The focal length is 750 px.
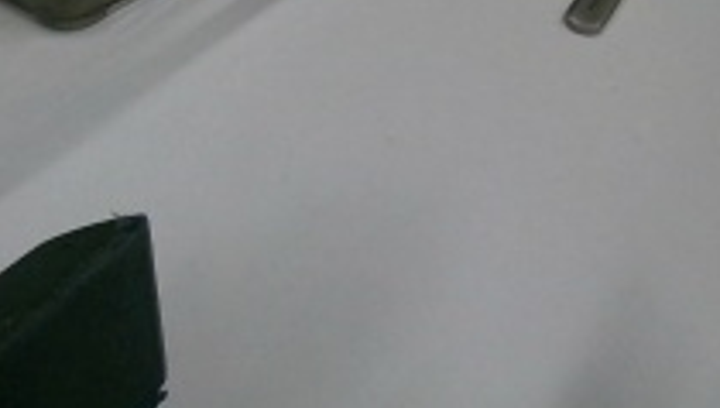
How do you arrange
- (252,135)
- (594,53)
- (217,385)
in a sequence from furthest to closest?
1. (594,53)
2. (252,135)
3. (217,385)

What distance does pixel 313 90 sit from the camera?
0.681 ft

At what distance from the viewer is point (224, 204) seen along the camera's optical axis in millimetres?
180

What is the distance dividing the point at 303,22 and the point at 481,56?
5.5 centimetres

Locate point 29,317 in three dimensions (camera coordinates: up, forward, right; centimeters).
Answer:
(-1.0, 7.0, -2.9)

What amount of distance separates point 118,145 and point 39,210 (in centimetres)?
2.5

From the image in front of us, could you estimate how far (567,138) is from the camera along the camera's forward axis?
200 mm

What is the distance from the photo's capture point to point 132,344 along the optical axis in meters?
0.09

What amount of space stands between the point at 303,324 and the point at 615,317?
69 mm

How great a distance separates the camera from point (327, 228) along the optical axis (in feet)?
0.58

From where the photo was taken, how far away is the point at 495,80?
21.5cm

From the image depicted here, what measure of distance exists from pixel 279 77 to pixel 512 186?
72 mm

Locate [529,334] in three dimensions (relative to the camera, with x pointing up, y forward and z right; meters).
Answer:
(-0.028, 0.160, 0.037)

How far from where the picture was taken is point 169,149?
19.1cm

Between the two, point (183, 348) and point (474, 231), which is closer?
point (183, 348)

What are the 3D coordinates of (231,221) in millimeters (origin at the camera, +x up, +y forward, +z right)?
(-4, 177, -29)

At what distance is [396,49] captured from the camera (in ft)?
0.73

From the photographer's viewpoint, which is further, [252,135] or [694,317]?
[252,135]

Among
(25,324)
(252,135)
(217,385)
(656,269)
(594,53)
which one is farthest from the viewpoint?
(594,53)

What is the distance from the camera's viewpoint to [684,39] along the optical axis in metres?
0.23

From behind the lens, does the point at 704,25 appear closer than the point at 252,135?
No

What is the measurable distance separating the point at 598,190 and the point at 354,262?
2.66 inches
